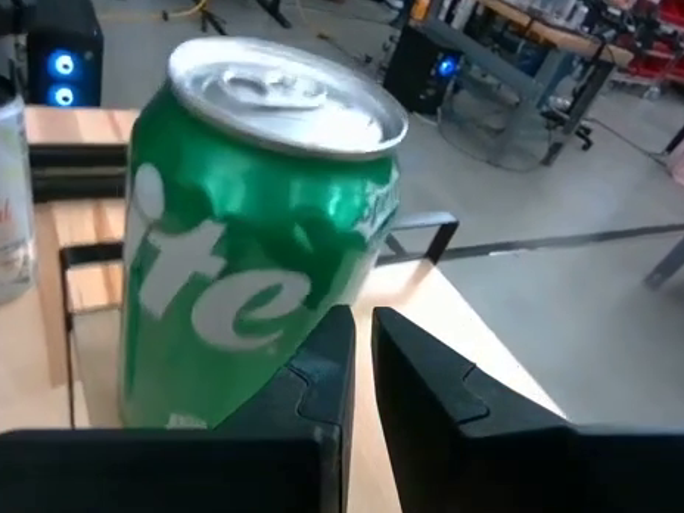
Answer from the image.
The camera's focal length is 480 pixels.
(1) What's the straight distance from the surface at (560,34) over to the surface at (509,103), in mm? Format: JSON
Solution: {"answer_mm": 979}
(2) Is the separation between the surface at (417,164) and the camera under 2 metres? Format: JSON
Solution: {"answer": false}
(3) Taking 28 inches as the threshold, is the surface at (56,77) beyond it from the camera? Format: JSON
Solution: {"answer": true}
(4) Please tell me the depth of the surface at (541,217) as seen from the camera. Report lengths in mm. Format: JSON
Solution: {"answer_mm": 2727}
